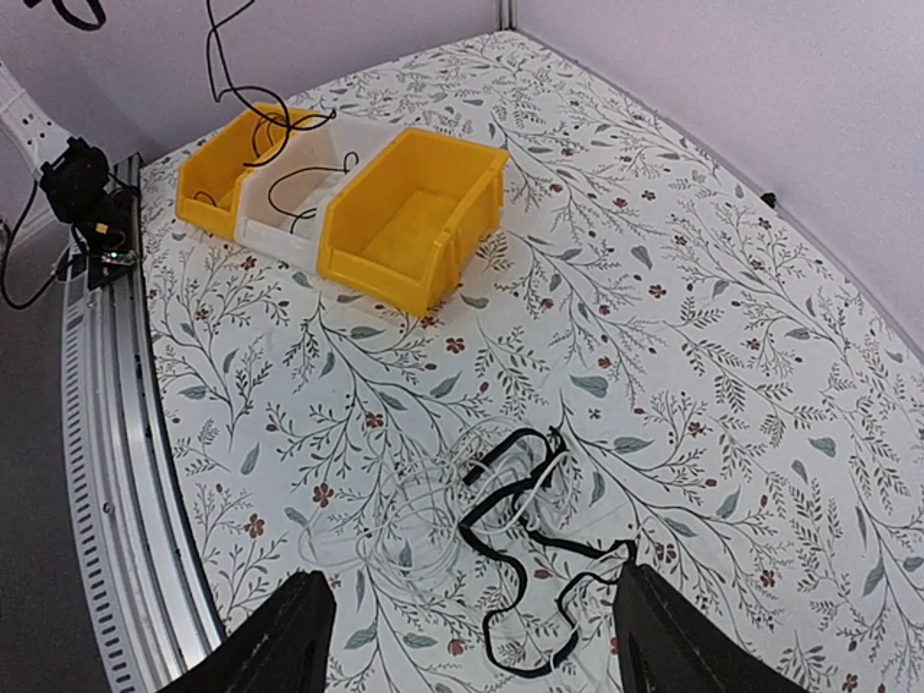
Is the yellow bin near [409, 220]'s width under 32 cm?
Yes.

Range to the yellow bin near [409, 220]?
51.1 cm.

